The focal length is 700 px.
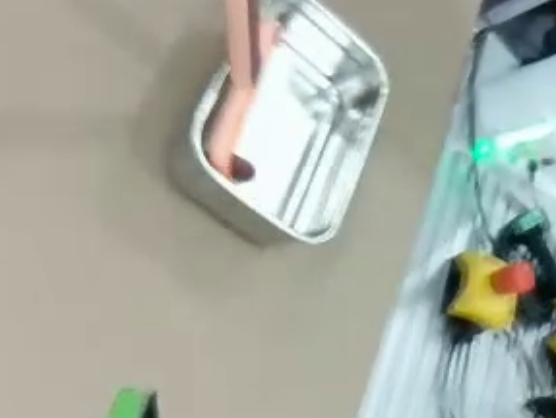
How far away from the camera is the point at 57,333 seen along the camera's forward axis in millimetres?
415

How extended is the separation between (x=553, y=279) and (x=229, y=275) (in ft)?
1.963

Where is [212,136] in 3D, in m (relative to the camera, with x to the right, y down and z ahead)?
(-0.045, -0.048, 0.469)

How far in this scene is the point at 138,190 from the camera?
0.472 meters

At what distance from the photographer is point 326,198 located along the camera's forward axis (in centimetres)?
51.4

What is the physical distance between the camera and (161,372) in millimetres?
450

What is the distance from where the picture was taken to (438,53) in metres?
0.709

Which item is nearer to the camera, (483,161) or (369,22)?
(369,22)

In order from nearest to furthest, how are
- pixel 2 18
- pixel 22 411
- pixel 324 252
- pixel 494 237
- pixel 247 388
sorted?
pixel 22 411 → pixel 2 18 → pixel 247 388 → pixel 324 252 → pixel 494 237

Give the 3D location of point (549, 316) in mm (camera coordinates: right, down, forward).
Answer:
(383, 154, 940)

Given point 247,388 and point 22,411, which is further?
point 247,388

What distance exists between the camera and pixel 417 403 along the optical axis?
0.778 meters

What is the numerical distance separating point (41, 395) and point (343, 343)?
24.5cm

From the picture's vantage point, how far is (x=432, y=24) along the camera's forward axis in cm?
71.5

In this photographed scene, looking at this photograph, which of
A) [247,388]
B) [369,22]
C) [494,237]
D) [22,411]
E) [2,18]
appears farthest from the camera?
[494,237]

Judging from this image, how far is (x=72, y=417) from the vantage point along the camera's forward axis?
40.7 centimetres

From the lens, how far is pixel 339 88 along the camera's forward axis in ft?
1.927

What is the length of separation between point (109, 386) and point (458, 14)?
55.3 cm

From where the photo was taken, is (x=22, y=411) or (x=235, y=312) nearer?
(x=22, y=411)

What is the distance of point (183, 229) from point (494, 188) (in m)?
0.597

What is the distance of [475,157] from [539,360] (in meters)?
0.303

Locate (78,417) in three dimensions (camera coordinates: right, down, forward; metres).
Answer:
(-0.124, 0.127, 0.409)

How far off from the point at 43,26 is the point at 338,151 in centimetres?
24.3
